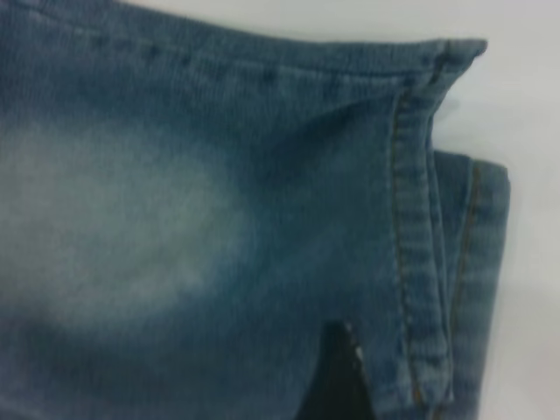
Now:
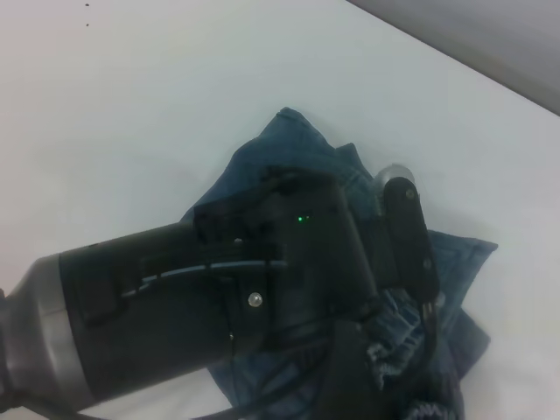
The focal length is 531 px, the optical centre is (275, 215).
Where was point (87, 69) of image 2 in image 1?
out of view
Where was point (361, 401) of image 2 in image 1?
on the gripper
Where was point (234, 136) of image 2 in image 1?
out of view
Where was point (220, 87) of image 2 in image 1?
out of view
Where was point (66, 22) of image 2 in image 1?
out of view
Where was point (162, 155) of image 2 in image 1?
out of view
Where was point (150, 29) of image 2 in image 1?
out of view
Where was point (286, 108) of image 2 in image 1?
out of view
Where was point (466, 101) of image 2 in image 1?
out of view
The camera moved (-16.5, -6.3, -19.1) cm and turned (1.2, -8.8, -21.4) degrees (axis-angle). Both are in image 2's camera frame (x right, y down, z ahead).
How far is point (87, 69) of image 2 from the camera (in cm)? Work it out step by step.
Match in image 1: out of view, so can't triangulate
Estimated depth ≈ 55.9 cm
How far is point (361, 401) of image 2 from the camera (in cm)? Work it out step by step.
Match in image 1: it moves with the camera, so can't triangulate
Estimated depth ≈ 9.1 cm
